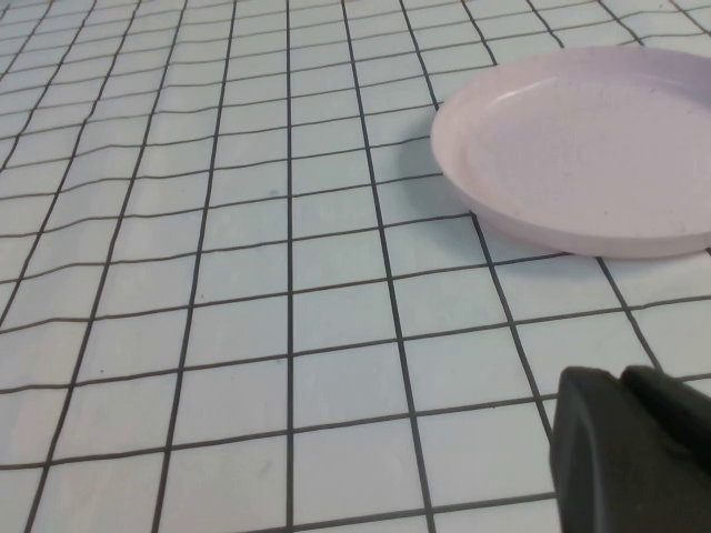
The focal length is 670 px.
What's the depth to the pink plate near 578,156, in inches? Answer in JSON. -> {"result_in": 14.4}
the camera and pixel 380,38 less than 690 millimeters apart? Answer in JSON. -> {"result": true}
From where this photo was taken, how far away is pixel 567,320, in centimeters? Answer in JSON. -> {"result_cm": 28.7}
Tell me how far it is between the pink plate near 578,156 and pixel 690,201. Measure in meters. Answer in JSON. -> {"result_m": 0.064}
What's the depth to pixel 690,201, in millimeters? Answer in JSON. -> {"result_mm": 327}
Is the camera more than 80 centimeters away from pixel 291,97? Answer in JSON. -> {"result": false}
